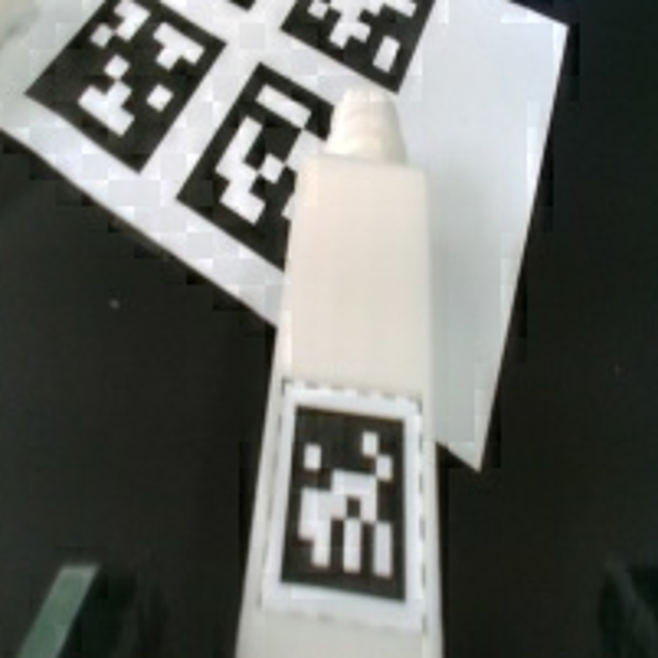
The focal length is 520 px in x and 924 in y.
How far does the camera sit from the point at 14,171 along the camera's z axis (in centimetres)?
16.1

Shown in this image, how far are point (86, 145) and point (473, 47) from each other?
13.7 centimetres

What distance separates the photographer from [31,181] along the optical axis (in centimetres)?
15.9

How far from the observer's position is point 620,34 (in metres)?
0.204

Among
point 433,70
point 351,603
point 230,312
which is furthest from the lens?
point 433,70

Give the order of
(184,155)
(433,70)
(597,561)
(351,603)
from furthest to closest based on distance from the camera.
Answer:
(433,70)
(184,155)
(597,561)
(351,603)

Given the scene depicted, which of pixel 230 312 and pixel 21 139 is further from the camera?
pixel 21 139

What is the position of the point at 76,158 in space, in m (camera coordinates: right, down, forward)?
(-0.078, -0.030, 0.164)

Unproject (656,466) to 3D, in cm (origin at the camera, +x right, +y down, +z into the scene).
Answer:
(8.1, 1.9, 12.6)

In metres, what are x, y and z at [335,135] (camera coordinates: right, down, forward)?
(0.002, -0.029, 0.137)

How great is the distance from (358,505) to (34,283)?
105 millimetres

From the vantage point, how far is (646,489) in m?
0.123

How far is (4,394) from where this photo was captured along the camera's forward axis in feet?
0.425

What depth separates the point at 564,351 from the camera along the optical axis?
0.139 meters

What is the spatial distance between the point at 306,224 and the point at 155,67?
99 mm

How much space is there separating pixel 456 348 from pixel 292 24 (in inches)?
4.04

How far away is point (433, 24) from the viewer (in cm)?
20.2

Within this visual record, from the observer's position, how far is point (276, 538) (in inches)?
3.32

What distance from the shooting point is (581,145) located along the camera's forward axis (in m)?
0.175

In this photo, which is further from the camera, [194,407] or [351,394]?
[194,407]

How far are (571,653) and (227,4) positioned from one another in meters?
0.170

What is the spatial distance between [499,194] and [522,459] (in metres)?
0.058

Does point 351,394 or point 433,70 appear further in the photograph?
point 433,70
